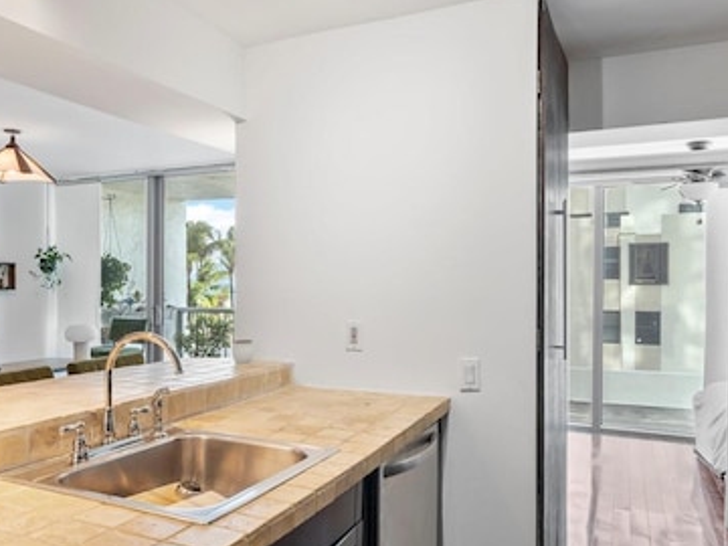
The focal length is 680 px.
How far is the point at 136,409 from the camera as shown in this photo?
1.94m

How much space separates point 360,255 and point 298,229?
31 cm

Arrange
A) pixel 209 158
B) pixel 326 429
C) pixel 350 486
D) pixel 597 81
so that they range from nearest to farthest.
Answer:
1. pixel 350 486
2. pixel 326 429
3. pixel 597 81
4. pixel 209 158

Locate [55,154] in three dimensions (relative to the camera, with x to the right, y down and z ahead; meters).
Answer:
(-2.71, -1.04, 5.63)

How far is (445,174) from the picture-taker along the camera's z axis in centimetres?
266

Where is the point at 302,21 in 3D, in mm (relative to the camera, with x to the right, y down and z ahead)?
(-255, -1010, 2704)

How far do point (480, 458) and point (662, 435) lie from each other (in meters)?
4.25

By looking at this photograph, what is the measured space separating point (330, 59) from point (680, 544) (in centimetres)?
305

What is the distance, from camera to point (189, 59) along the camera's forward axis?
2571 mm

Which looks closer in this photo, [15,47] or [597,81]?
[15,47]

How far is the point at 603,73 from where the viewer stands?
10.7 ft

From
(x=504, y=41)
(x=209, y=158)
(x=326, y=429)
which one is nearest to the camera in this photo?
(x=326, y=429)

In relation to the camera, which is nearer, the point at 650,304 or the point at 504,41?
the point at 504,41

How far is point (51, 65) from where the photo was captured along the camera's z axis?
2.14 m

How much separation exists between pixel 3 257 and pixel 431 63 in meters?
5.67

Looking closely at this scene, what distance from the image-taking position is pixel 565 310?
3.18m

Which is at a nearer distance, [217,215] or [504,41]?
[504,41]

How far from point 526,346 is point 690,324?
440 centimetres

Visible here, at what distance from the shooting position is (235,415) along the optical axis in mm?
2299

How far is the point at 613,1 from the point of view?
8.72 feet

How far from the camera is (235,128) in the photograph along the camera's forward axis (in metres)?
3.08

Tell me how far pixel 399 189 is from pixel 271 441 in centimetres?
119

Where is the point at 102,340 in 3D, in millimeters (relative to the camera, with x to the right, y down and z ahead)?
(-2747, 712, 6794)
